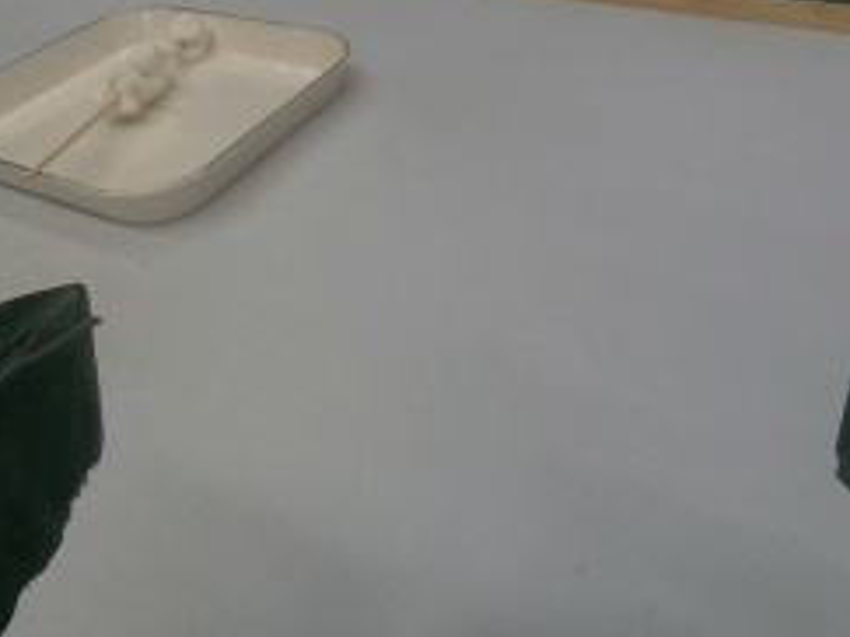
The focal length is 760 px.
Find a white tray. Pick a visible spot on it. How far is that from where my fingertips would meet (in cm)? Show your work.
Where the fingertips would meet: at (450, 317), depth ≈ 11.2 cm
White tray: at (148, 166), depth ≈ 31.0 cm
Forward = object depth − fingertip depth = 31.0 − 11.2 = 19.8 cm
Right of the fingertips ≈ -10.8 cm
Down from the fingertips ≈ -5.0 cm
Distance = √(forward² + right² + down²) = √(19.8² + (-10.8)² + (-5.0)²) = 23.1 cm
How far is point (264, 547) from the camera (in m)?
0.177
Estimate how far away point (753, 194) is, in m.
0.271
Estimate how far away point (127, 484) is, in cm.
19.3
